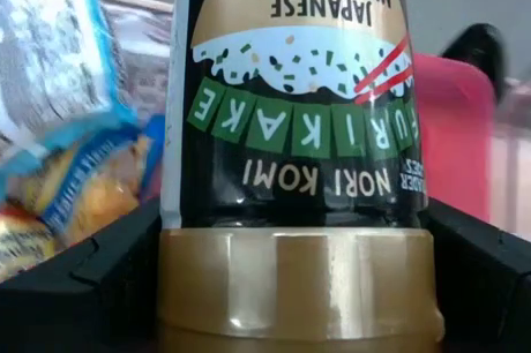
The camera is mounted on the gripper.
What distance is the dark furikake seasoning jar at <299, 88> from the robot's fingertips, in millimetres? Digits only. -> 46
